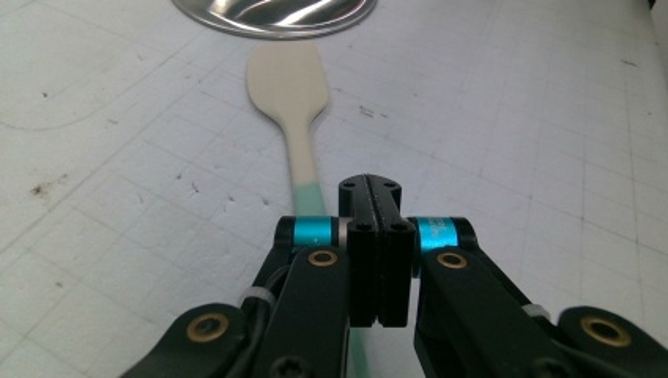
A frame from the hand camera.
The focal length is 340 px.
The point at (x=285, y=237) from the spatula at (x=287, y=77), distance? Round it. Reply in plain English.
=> distance from the point at (x=285, y=237) to the spatula at (x=287, y=77) is roughly 13 cm
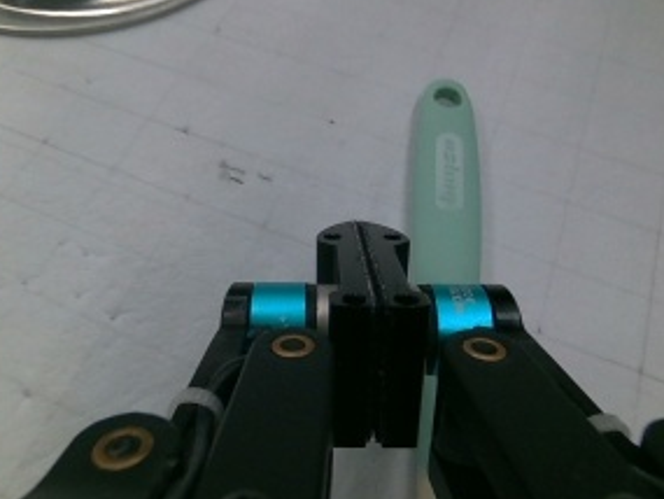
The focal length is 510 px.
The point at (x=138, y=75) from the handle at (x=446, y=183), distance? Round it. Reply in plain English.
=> distance from the point at (x=138, y=75) to the handle at (x=446, y=183) is roughly 10 cm
